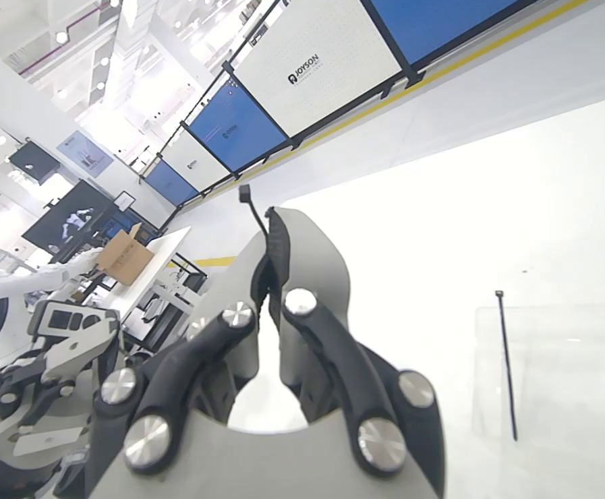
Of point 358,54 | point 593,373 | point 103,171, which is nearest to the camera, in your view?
point 593,373

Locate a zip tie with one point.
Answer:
(247, 191)

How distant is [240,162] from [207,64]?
4.061m

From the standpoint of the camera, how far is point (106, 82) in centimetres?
590.1

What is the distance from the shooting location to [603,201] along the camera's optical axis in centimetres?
28.8

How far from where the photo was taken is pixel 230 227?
2.885 metres

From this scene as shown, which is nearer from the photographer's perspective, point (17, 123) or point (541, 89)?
point (541, 89)

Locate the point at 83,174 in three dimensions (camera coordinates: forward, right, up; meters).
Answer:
(4.233, -3.304, 1.139)

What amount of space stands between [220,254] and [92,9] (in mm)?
6572

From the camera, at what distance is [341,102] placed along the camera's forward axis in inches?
103.80

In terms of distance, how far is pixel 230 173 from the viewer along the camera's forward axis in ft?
13.260

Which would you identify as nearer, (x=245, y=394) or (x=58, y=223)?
(x=245, y=394)

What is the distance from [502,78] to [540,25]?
370 millimetres

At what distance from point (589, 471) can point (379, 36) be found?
2.547 metres

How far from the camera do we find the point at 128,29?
5.611m

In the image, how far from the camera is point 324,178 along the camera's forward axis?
7.361 ft

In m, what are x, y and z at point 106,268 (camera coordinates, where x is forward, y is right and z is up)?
(1.543, -1.052, -0.101)

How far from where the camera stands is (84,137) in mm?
4294
